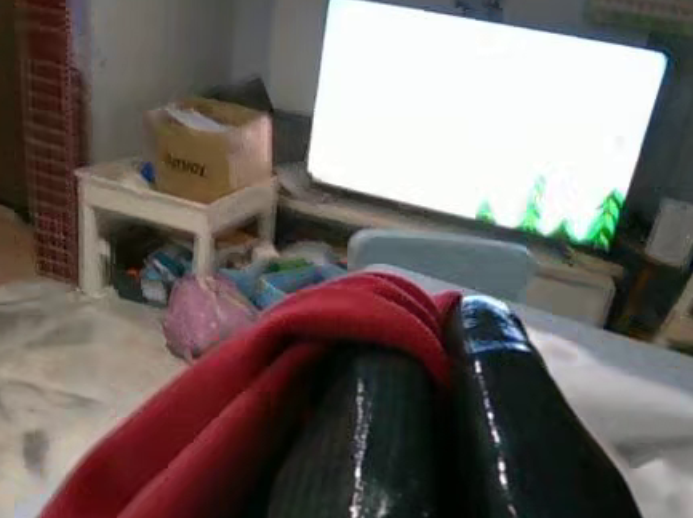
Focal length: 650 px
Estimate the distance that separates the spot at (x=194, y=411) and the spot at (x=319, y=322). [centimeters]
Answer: 2.1 centimeters
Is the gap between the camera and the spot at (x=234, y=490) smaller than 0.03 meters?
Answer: No
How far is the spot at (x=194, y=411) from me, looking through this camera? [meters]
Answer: 0.082 meters
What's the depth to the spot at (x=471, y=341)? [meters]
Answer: 0.077 meters
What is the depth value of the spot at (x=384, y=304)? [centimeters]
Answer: 7.7 centimeters
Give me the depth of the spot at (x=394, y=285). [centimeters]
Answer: 8.7 centimeters
